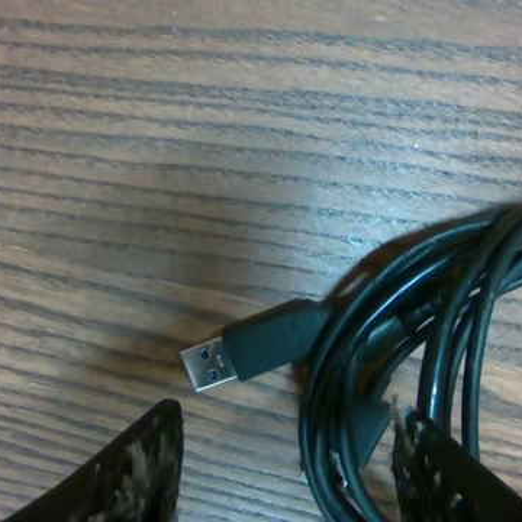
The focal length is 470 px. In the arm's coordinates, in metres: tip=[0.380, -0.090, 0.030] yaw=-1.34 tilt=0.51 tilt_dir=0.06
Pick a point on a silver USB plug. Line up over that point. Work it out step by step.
Silver USB plug: pixel (244, 353)
Where the gripper would land: (279, 388)
Gap right in the image ~ -0.010 m
Gap up in the image ~ 0.011 m
Image right, in the arm's axes = (cos(yaw), sin(yaw)) = (cos(-1.34), sin(-1.34)) = (0.229, -0.973)
Image up, in the arm's axes = (-sin(yaw), cos(yaw)) = (0.973, 0.229)
Move = gap right * image right + gap up * image up = -0.010 * (0.229, -0.973) + 0.011 * (0.973, 0.229) = (0.008, 0.012) m
New position = tip + move = (0.380, -0.090) + (0.008, 0.012) = (0.388, -0.078) m
Length of the move = sqrt(0.008**2 + 0.012**2) = 0.014 m
Lined up before moving (within 0.02 m)? 0.014 < 0.02, so yes
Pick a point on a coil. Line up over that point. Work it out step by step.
Coil: pixel (503, 258)
Where the gripper would land: (279, 388)
Gap right in the image ~ 0.054 m
Gap up in the image ~ 0.036 m
Image right, in the arm's axes = (cos(yaw), sin(yaw)) = (cos(-1.34), sin(-1.34)) = (0.229, -0.973)
Image up, in the arm's axes = (-sin(yaw), cos(yaw)) = (0.973, 0.229)
Move = gap right * image right + gap up * image up = 0.054 * (0.229, -0.973) + 0.036 * (0.973, 0.229) = (0.047, -0.044) m
New position = tip + move = (0.380, -0.090) + (0.047, -0.044) = (0.427, -0.134) m
Length of the move = sqrt(0.047**2 + (-0.044)**2) = 0.064 m
Lined up before moving (within 0.02 m)? 0.064 >= 0.02, so no
